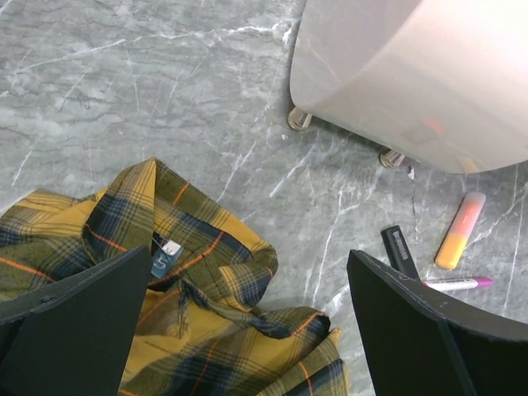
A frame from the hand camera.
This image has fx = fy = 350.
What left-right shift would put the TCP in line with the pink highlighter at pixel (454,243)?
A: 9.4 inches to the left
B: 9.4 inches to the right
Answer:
B
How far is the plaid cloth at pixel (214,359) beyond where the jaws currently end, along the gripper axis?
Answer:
0.3 inches
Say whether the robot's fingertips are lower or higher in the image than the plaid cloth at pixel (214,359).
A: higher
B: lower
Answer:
A
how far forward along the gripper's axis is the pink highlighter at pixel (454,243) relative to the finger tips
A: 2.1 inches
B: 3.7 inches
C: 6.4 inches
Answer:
C
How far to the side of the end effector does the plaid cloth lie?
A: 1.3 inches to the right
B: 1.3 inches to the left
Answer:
B
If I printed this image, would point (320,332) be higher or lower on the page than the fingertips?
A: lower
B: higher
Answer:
A
